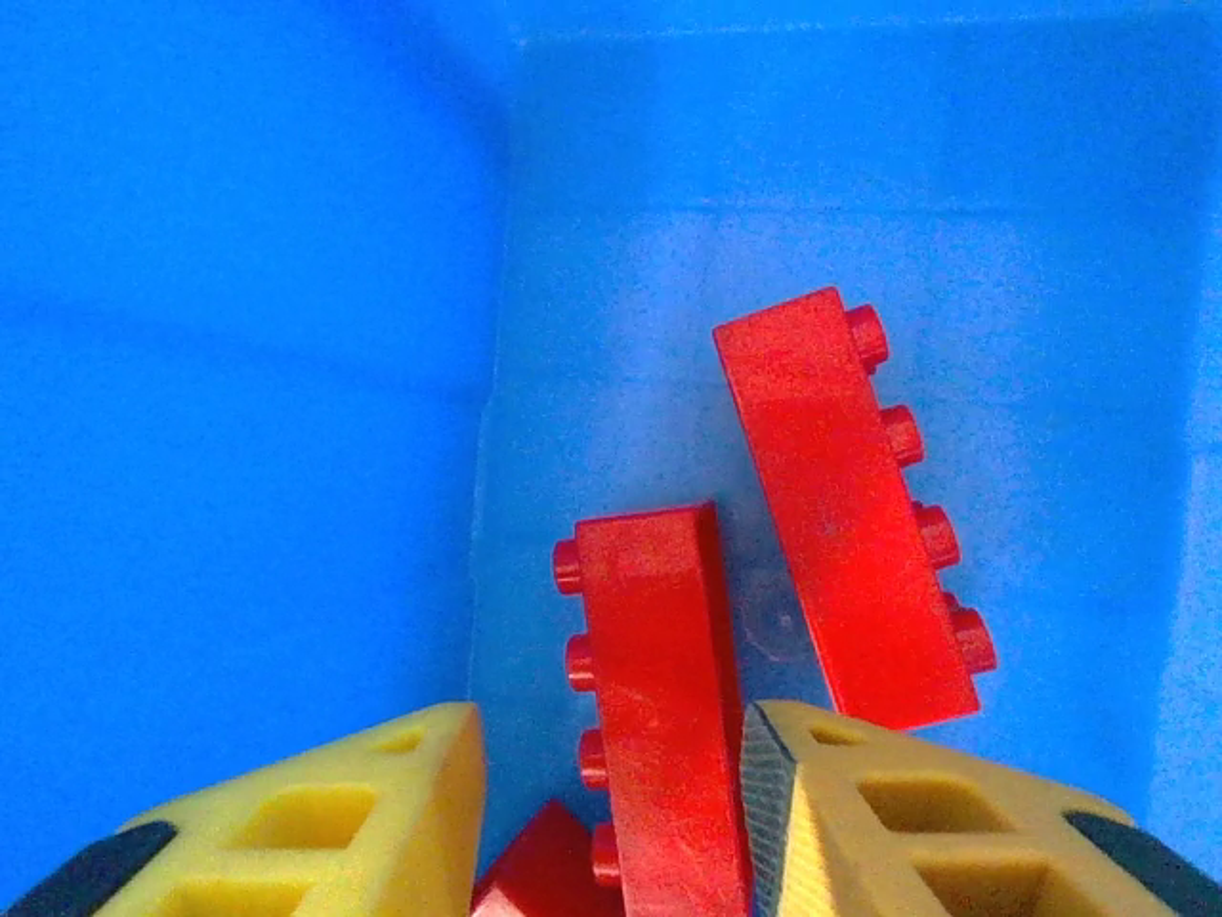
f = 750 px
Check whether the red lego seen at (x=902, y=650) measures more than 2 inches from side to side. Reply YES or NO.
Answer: NO
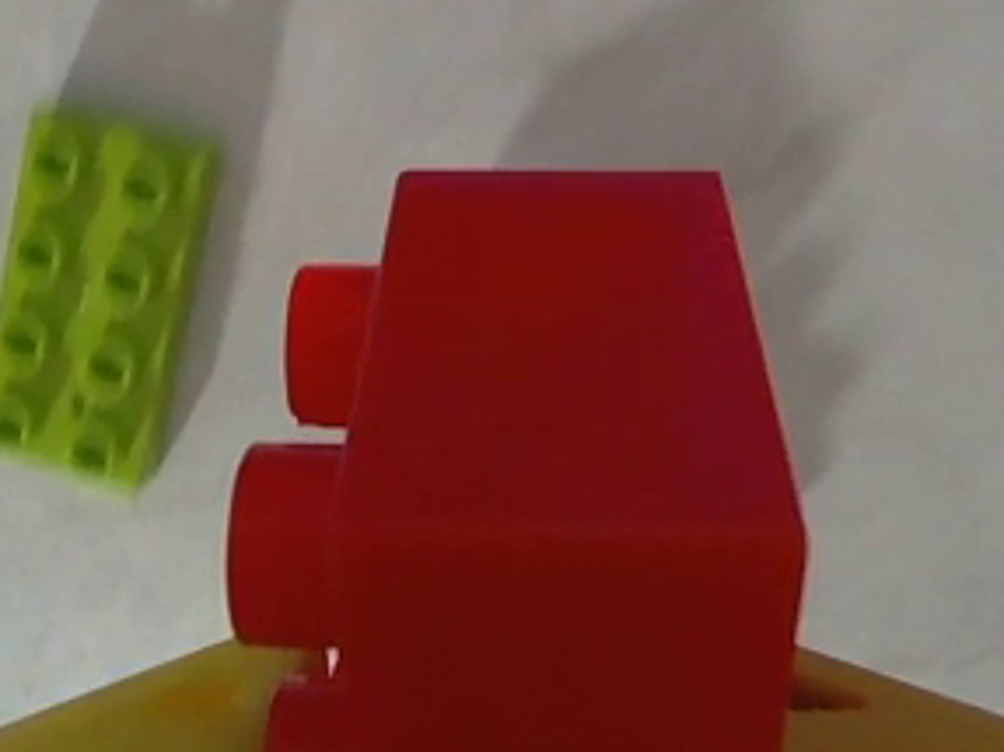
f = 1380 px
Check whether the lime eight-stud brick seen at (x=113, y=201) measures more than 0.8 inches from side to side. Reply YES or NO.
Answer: YES
